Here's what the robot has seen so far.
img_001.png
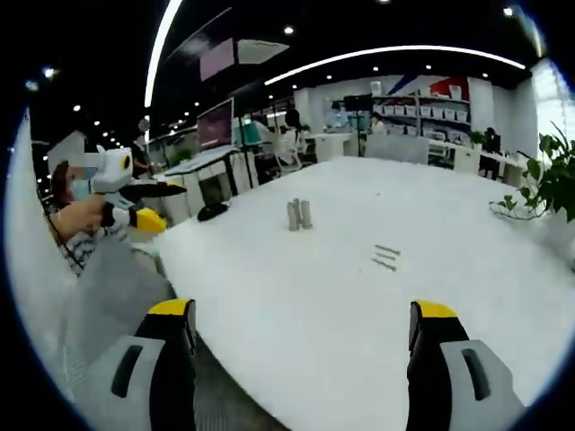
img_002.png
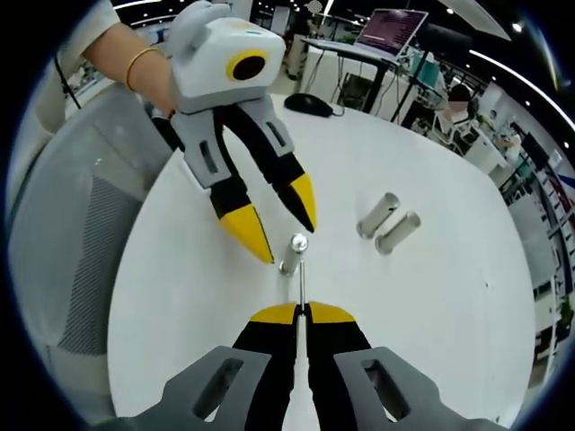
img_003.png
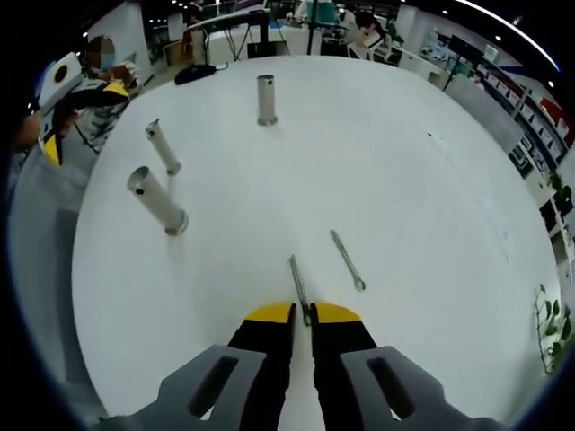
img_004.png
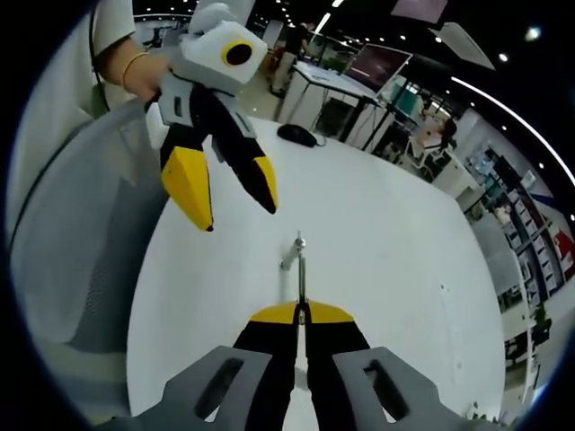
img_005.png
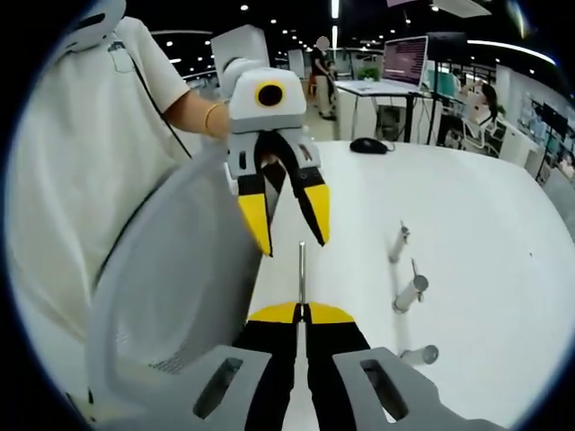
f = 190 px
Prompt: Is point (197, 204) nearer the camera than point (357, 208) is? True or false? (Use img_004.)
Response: True.

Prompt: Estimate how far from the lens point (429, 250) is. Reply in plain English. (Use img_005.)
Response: The camera is 24.7cm from point (429, 250).

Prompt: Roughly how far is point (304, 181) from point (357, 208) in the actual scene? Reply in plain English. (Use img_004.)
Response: 12.6cm or so.

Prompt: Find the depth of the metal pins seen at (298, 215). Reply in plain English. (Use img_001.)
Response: About 42.6cm.

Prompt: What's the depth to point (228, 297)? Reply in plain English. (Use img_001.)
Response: It's about 25.7cm away.

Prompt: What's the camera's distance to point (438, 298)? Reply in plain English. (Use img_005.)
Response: About 18.9cm from the camera.

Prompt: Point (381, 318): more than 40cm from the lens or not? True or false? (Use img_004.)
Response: False.

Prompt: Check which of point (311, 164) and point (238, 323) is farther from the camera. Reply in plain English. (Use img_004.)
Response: Farther: point (311, 164)

